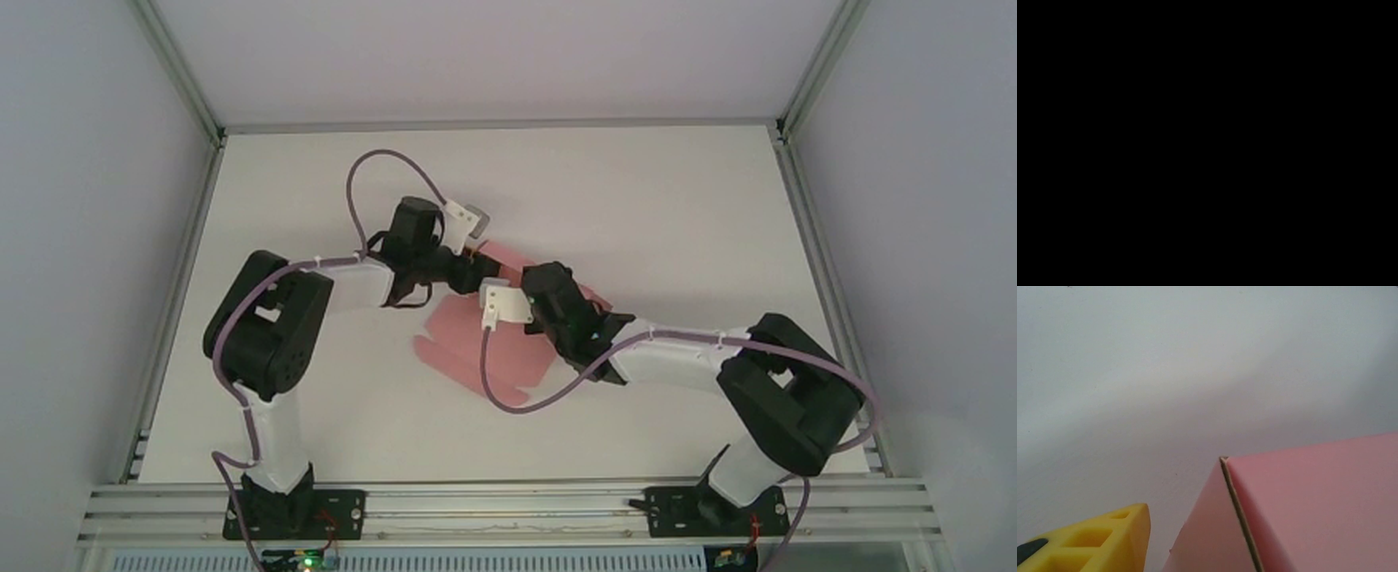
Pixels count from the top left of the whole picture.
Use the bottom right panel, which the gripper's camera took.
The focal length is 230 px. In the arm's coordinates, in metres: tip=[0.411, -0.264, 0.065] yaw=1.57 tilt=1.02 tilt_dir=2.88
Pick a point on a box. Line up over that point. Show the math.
Box: pixel (1303, 512)
Spot straight below the gripper: (1210, 515)
Gap right in the image ≈ 0.008 m
Gap up in the image ≈ -0.005 m
Image right, in the arm's axes = (cos(yaw), sin(yaw)) = (cos(1.57), sin(1.57)) = (0.001, 1.000)
Image up, in the arm's axes = (-sin(yaw), cos(yaw)) = (-1.000, 0.001)
Move = gap right * image right + gap up * image up = 0.008 * (0.001, 1.000) + (-0.005) * (-1.000, 0.001) = (0.005, 0.008) m
Target = tip + move = (0.411, -0.264) + (0.005, 0.008) = (0.416, -0.256) m
Length of the move = sqrt(0.005^2 + 0.008^2) = 0.009 m
Lined up before moving (within 0.02 m)? 0.009 < 0.02, so yes
